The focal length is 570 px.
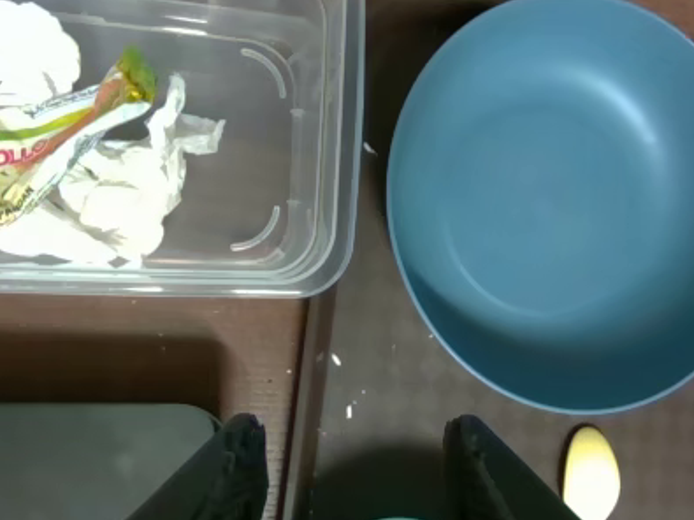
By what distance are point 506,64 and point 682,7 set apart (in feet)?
0.446

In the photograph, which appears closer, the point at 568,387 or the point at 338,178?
the point at 338,178

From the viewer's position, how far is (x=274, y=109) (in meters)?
0.288

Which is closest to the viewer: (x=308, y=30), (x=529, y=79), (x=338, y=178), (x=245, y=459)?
(x=245, y=459)

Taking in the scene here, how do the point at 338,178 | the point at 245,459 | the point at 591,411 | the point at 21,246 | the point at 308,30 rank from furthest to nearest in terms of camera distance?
the point at 308,30 > the point at 591,411 > the point at 21,246 > the point at 338,178 > the point at 245,459

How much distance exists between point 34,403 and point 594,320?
0.291 m

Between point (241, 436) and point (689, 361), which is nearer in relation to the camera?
point (241, 436)

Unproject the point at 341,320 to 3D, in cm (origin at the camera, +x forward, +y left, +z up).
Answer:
(29.3, 0.3, -3.1)

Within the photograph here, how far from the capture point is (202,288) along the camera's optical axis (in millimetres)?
279

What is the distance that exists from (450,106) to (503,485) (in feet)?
0.831

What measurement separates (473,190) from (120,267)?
7.20 inches

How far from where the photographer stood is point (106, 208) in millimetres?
231

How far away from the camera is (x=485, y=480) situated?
0.240 ft

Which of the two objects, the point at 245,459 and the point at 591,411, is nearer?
the point at 245,459

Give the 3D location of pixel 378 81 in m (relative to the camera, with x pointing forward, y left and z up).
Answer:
(0.300, -0.017, 0.095)

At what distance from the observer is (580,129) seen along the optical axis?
0.321m

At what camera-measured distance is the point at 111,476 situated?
271mm

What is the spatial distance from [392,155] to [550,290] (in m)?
0.129

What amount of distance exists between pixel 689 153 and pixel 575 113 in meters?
0.065

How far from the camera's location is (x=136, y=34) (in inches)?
10.87

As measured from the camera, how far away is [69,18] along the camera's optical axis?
27.0 cm

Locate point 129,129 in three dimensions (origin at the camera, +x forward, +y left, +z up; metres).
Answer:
(0.246, 0.094, 0.057)

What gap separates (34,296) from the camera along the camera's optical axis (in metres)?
0.270
